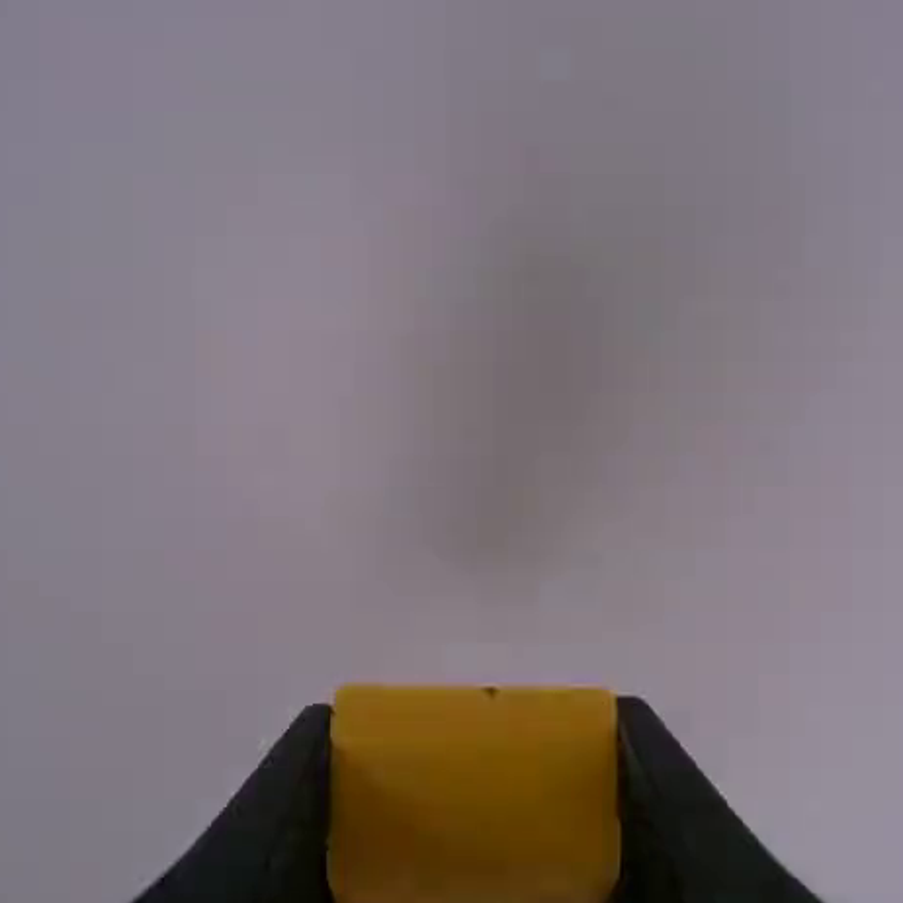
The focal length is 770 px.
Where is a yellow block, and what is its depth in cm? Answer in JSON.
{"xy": [470, 792], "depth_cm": 7.1}
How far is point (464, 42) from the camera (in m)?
0.171
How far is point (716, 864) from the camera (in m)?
0.061
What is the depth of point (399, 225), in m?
0.180
